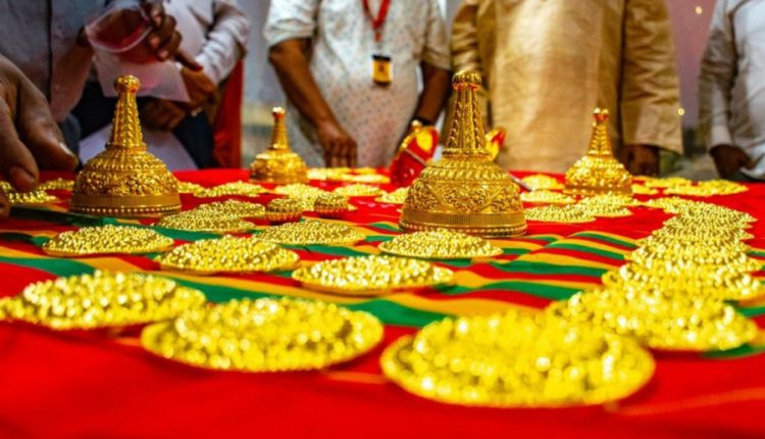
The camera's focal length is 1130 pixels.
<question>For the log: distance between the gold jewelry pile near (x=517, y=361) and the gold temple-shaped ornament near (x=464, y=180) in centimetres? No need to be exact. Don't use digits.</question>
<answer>Thirty-three centimetres</answer>
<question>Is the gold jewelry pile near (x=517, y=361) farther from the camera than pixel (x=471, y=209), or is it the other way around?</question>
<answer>Pixel (x=471, y=209)</answer>
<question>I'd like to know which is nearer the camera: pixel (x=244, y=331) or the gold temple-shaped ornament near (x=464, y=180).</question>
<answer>Pixel (x=244, y=331)</answer>
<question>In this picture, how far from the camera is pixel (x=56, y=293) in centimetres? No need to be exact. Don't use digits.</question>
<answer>Sixty-one centimetres</answer>
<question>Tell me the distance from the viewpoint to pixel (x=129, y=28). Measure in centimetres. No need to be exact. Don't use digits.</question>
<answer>One hundred twenty centimetres</answer>
